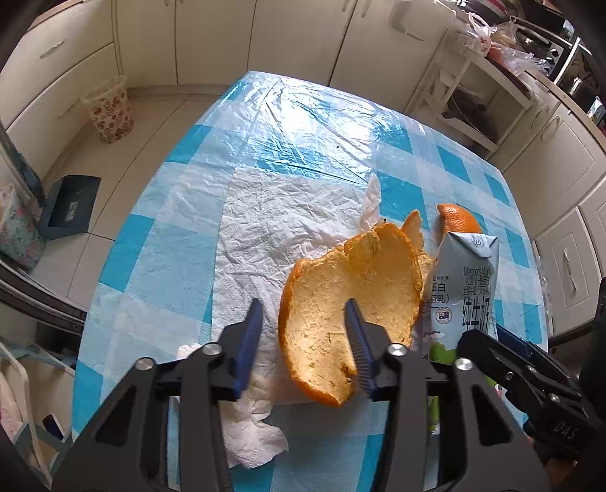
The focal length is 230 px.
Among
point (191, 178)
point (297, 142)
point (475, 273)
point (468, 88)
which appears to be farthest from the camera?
point (468, 88)

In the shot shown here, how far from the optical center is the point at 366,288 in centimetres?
13.2

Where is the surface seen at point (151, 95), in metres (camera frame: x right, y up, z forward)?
(-0.815, 0.817, 0.867)

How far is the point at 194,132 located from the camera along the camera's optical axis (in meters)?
0.189

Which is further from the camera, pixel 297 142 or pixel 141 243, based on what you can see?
pixel 297 142

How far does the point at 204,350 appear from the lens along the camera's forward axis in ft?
0.241

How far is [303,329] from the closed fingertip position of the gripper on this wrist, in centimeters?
2.1

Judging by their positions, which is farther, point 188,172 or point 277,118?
point 277,118

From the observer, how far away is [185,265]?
134 millimetres

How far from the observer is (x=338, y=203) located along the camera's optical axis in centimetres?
18.3

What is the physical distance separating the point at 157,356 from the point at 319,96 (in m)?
0.326

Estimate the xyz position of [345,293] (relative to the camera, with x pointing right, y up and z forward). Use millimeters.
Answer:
(25, -28, 131)

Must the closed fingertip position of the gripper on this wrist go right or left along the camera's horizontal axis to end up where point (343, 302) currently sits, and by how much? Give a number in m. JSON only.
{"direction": "right", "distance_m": 0.024}

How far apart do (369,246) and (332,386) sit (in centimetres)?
8.1

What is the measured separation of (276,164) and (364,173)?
0.276 ft

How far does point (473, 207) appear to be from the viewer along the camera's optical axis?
0.236m

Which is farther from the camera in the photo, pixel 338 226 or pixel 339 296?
pixel 338 226

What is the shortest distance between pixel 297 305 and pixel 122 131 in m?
1.103

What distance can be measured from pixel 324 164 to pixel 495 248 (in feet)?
0.518

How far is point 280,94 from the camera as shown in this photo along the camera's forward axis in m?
0.248

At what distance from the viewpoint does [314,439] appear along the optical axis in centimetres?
10.1

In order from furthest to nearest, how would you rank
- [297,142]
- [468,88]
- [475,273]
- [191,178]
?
1. [468,88]
2. [297,142]
3. [191,178]
4. [475,273]

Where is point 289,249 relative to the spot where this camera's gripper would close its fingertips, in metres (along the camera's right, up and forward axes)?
(-0.008, 0.032, 0.023)

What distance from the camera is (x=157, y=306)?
11.8cm

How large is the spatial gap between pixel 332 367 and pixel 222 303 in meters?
0.072

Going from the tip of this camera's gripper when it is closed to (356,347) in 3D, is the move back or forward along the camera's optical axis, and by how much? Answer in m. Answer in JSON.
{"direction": "back", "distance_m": 0.041}

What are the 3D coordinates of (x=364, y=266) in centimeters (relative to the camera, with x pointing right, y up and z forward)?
(3.8, -1.2, 13.6)
